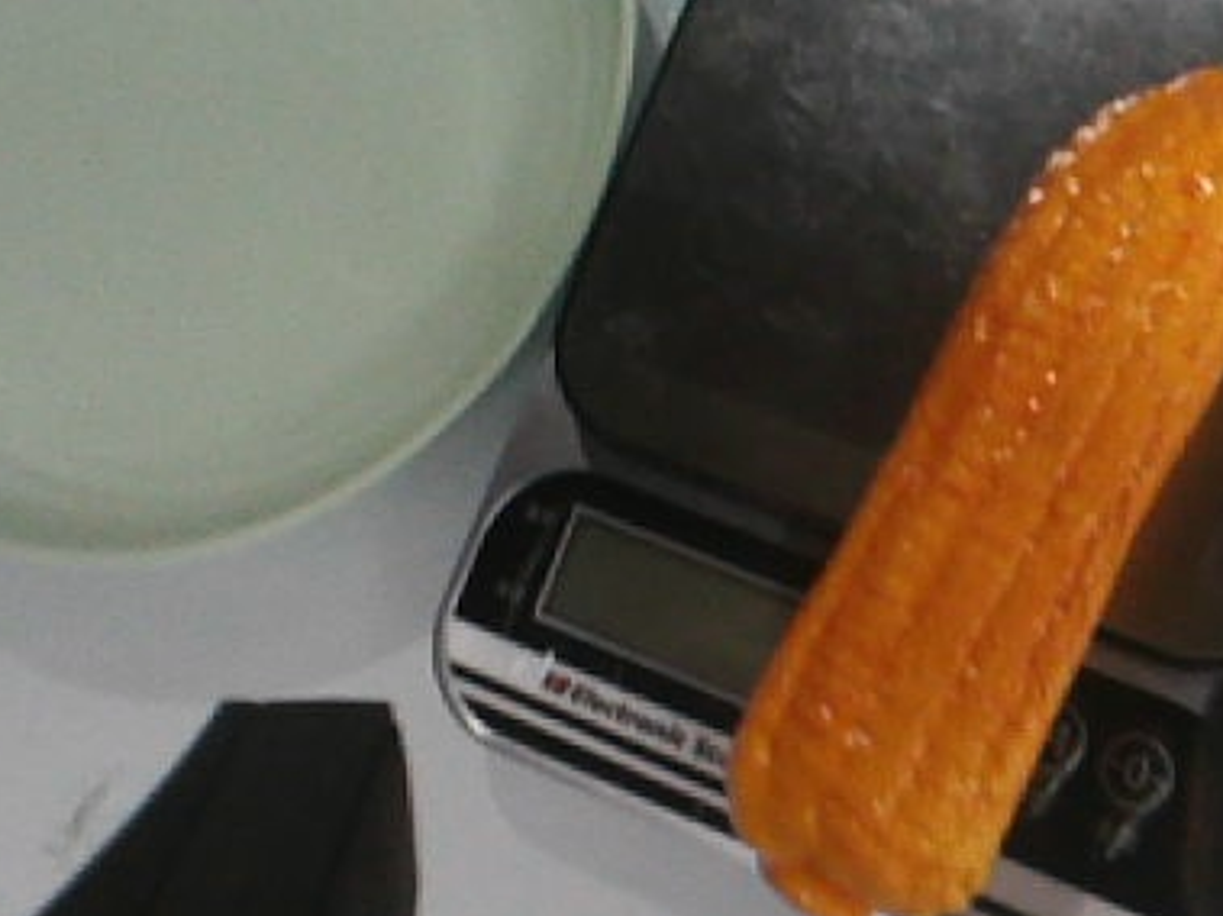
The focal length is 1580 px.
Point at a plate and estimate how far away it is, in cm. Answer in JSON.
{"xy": [188, 72], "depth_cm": 34.1}
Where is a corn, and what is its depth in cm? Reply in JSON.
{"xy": [914, 685], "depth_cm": 22.1}
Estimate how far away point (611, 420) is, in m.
0.275
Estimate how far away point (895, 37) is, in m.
0.280
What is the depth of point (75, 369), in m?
0.329
